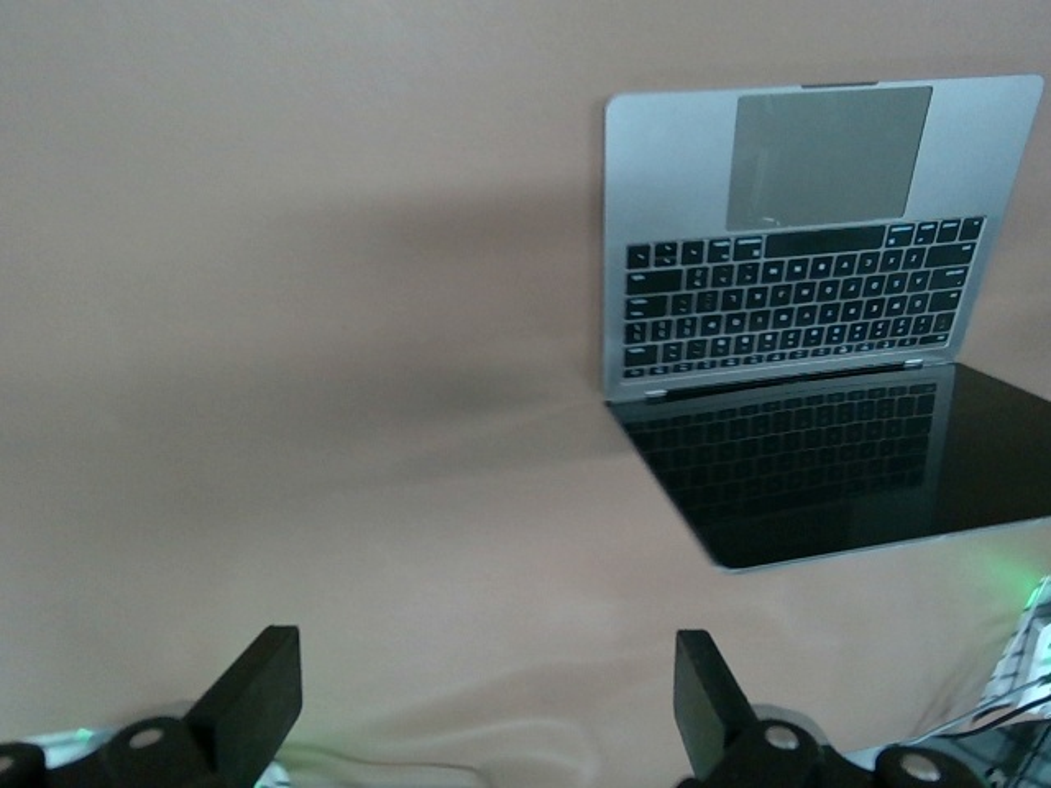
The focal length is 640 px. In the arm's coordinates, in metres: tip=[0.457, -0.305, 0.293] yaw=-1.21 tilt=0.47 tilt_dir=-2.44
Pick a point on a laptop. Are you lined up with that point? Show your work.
Laptop: pixel (800, 233)
Spot straight below the gripper: (437, 274)
Error right in the picture: about 0.252 m
Error up in the picture: about 0.012 m
Picture right, in the arm's axes = (cos(yaw), sin(yaw)) = (cos(-1.21), sin(-1.21)) = (0.353, -0.936)
Picture up, in the arm's axes = (-sin(yaw), cos(yaw)) = (0.936, 0.353)
Move = error right * picture right + error up * picture up = 0.252 * (0.353, -0.936) + 0.012 * (0.936, 0.353) = (0.100, -0.232) m
Target = tip + move = (0.457, -0.305) + (0.100, -0.232) = (0.557, -0.537) m
Distance to move = sqrt(0.100^2 + (-0.232)^2) = 0.253 m
Lined up (within 0.02 m)? 0.253 >= 0.02, so no
